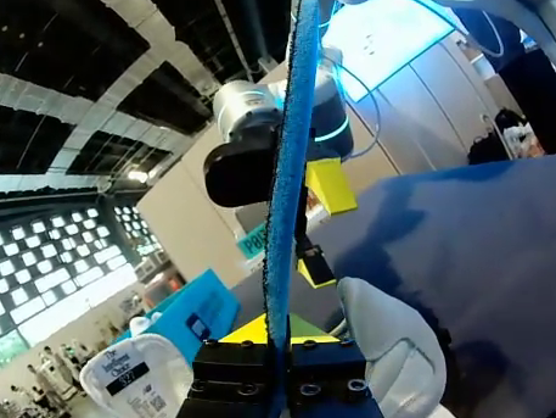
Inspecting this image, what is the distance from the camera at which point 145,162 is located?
706.6 cm

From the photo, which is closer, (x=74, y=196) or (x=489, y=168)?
(x=489, y=168)

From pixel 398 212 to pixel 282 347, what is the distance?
0.516 meters

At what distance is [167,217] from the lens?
253.6 centimetres

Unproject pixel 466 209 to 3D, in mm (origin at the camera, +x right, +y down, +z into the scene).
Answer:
(287, -2, 316)

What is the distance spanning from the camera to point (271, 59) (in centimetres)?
551.3

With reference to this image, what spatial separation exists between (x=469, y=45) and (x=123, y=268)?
9.061 meters

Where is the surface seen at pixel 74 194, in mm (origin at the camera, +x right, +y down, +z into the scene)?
(-6428, -518, 6276)

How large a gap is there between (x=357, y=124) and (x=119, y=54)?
497.7cm

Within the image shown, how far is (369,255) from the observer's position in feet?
1.453

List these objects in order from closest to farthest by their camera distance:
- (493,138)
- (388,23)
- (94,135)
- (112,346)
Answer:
(112,346)
(388,23)
(493,138)
(94,135)

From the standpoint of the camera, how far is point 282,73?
79.03 inches

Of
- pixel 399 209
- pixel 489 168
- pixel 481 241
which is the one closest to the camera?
pixel 481 241

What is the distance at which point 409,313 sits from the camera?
0.112 m

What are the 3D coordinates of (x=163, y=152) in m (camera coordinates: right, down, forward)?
(-3.432, -1.698, 7.080)

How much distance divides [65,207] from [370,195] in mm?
8829

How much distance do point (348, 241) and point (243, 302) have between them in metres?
0.340

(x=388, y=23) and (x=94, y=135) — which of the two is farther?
(x=94, y=135)

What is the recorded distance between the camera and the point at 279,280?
3.22 inches

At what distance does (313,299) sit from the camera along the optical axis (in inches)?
17.07

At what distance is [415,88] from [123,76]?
5.508 metres

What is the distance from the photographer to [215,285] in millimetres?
654

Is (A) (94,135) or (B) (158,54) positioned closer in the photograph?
(B) (158,54)
